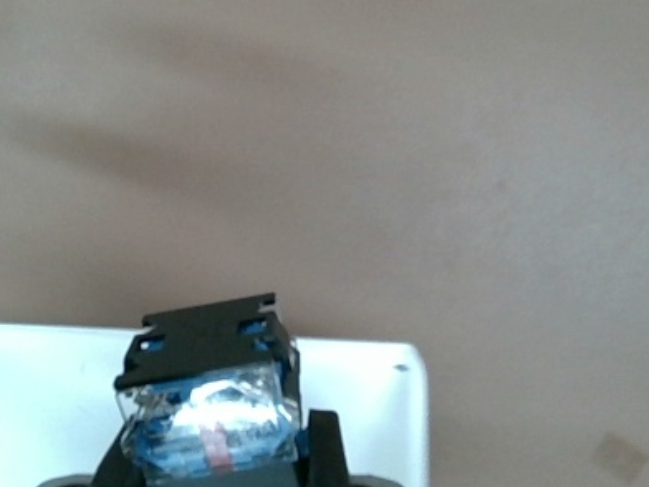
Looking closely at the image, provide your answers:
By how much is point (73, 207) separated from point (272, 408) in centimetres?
42.2

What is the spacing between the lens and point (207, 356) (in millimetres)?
137

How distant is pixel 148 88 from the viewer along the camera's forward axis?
50.0 centimetres

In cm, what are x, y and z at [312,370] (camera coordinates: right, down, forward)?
(-0.6, 5.2, 27.0)

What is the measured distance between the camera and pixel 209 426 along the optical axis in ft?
0.44

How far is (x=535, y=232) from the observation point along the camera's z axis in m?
0.46

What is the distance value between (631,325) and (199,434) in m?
0.40

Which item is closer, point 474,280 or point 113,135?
point 474,280

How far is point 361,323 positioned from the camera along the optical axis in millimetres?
476

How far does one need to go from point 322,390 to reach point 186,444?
0.466 ft

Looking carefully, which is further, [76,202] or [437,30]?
[76,202]

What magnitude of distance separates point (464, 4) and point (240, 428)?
1.365 ft

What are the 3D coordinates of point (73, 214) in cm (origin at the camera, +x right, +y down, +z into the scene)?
(-20.4, -2.3, 50.5)

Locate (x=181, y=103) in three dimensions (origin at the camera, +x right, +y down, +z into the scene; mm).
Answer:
(-113, -111, 496)

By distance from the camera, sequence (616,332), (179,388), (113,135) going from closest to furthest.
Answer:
(179,388), (616,332), (113,135)

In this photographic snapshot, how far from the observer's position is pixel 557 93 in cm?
46.1

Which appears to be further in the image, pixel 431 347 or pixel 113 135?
pixel 113 135

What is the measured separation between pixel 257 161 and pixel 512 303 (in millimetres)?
212

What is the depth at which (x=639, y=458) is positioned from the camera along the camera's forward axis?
451 millimetres

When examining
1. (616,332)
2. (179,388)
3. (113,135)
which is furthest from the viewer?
(113,135)

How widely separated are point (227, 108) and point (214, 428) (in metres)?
0.39

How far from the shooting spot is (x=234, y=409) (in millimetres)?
133

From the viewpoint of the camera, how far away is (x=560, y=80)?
0.46m
